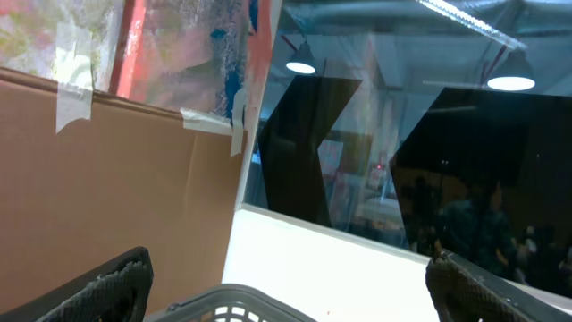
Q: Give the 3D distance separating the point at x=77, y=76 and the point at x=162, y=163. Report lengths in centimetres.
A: The distance is about 22.6 cm.
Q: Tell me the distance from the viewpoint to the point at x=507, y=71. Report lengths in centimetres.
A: Maybe 67.1 cm.
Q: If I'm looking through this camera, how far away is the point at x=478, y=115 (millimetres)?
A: About 690 mm.
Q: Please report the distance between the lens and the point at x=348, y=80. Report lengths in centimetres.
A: The camera is 82.0 cm from the point at x=348, y=80.
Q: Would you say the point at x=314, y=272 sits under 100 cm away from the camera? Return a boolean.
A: True
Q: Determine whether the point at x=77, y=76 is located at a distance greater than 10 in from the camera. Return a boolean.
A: True
